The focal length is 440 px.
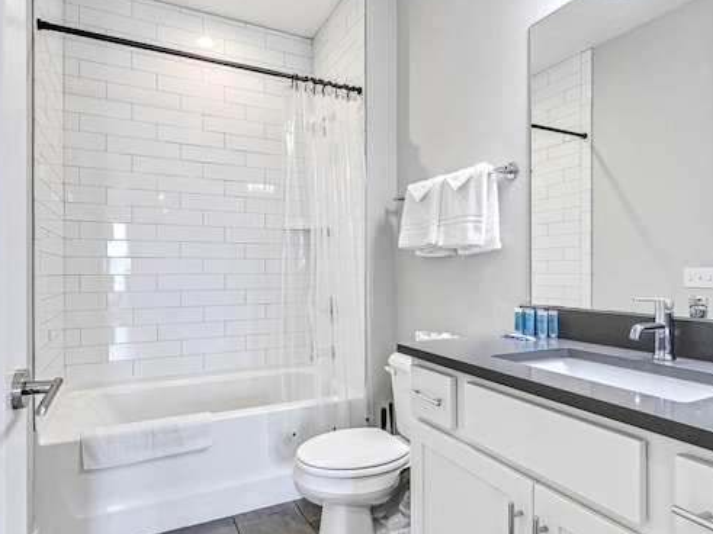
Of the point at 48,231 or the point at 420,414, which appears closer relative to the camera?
the point at 420,414

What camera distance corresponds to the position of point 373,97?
8.07ft

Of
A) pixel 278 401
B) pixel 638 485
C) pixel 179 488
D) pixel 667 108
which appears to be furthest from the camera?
pixel 278 401

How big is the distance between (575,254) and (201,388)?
217cm

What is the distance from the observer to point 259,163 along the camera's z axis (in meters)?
2.96

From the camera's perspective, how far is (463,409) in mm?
1184

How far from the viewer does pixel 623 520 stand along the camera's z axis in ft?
2.66

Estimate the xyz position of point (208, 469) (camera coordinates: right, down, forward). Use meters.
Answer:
(-0.70, 0.95, 2.01)

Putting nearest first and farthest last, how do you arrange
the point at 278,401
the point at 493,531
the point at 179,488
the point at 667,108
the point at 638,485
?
the point at 638,485 < the point at 493,531 < the point at 667,108 < the point at 179,488 < the point at 278,401

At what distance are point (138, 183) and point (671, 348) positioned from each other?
266 cm

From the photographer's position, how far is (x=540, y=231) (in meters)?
1.67

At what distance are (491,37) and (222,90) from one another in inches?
68.8

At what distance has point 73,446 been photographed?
5.73 feet

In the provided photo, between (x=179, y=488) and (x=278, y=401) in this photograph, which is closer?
(x=179, y=488)

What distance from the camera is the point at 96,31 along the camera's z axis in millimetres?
2477

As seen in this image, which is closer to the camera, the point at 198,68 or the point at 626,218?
the point at 626,218

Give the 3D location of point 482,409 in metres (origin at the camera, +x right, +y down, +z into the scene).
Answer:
(0.31, 0.36, 1.11)

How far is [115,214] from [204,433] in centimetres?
142

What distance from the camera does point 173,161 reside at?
269 centimetres

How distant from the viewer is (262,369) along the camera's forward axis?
2.92m

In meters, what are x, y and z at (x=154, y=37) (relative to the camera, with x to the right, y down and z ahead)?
(-1.25, -1.42, 2.63)

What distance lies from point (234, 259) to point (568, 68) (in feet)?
6.95

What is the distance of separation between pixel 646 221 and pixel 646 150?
0.69 ft
